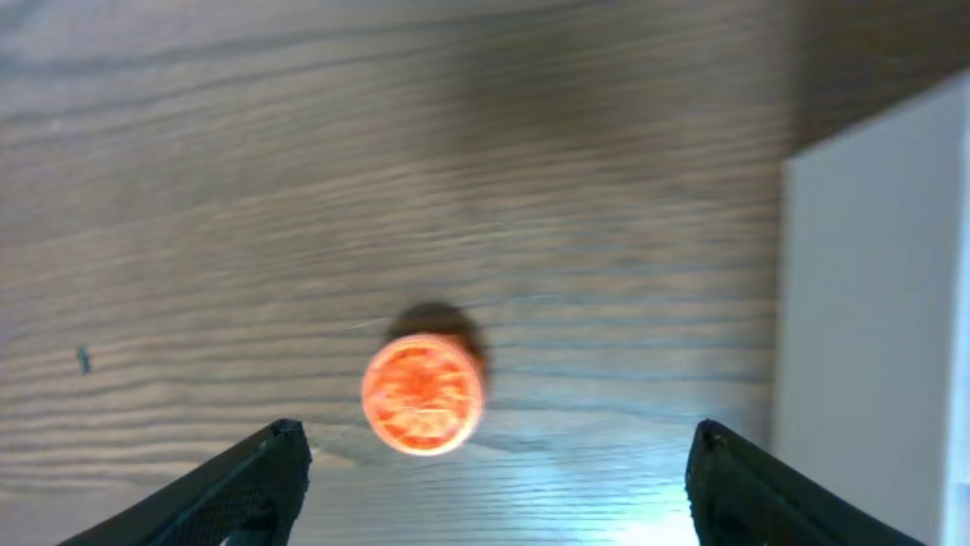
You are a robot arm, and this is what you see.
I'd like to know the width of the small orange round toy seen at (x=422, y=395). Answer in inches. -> 2.1 in.
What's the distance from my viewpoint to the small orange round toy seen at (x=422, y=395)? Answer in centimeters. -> 20.8 cm.
